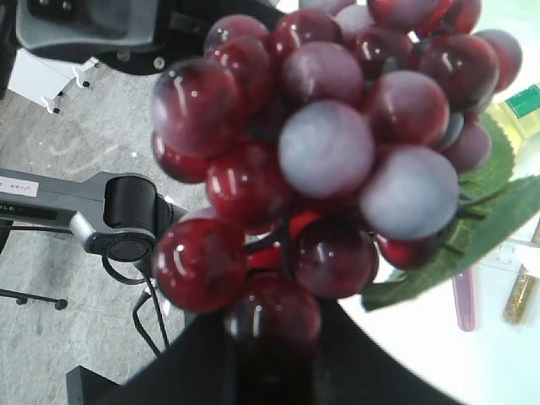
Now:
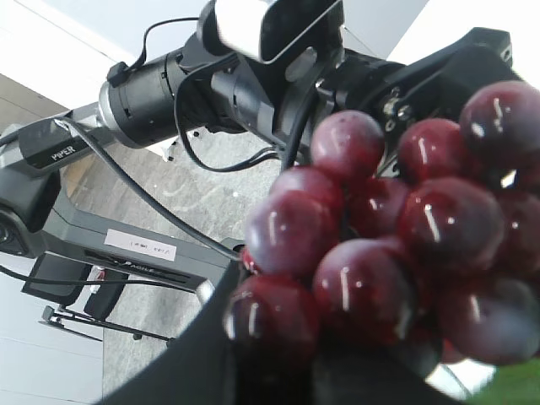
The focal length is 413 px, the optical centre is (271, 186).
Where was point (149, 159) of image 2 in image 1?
[31, 111]
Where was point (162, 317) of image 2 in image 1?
[50, 279]
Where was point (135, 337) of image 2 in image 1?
[19, 302]
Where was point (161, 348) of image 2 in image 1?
[49, 310]
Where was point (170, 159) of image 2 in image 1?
[56, 111]
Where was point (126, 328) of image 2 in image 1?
[8, 292]
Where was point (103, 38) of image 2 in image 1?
out of view
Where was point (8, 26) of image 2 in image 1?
out of view
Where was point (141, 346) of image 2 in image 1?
[26, 310]
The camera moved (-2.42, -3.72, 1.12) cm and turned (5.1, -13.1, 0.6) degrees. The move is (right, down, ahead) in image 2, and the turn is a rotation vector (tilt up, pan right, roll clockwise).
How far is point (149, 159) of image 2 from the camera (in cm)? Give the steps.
Same point in image 1: (31, 111)
Lens distortion: small
With the camera's turn undone = (31, 111) rotated by (-5.1, 13.1, -0.6) degrees = (146, 156)
Shift in x = 146 − 149 = -3 px, too small to triangulate
Depth by eye ≈ 426.7 cm
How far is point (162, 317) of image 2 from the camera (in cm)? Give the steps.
Same point in image 1: (50, 279)
Lens distortion: small
With the camera's turn undone = (50, 279) rotated by (-5.1, 13.1, -0.6) degrees = (157, 310)
Shift in y = 310 − 317 = -7 px, too small to triangulate
Depth by eye ≈ 248.9 cm
